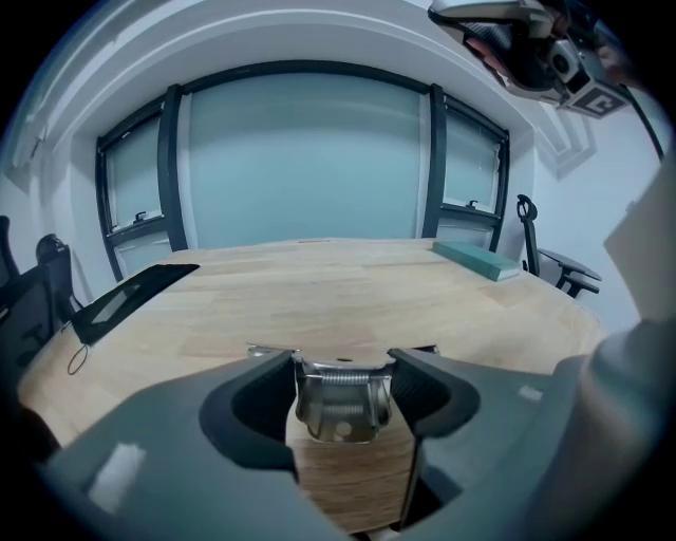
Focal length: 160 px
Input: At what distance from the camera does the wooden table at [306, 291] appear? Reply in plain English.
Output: The photo places the wooden table at [306, 291] at a depth of 26.0cm.
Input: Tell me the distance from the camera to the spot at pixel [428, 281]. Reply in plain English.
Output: The camera sees the spot at pixel [428, 281] at a depth of 29.4cm.
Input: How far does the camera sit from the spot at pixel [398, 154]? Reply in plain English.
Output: In this image, the depth of the spot at pixel [398, 154] is roughly 82.7cm.
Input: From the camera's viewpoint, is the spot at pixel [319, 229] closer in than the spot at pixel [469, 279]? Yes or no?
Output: No
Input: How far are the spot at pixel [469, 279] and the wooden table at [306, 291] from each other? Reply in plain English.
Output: The estimated distance from the wooden table at [306, 291] to the spot at pixel [469, 279] is 35.5cm.
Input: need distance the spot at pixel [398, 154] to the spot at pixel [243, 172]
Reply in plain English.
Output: Taking depth into account, the spot at pixel [398, 154] and the spot at pixel [243, 172] are 93.8cm apart.
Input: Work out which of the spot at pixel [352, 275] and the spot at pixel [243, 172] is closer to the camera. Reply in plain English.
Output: Of the spot at pixel [352, 275] and the spot at pixel [243, 172], the lower depth value goes to the spot at pixel [352, 275].
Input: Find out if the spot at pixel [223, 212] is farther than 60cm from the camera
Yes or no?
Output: Yes
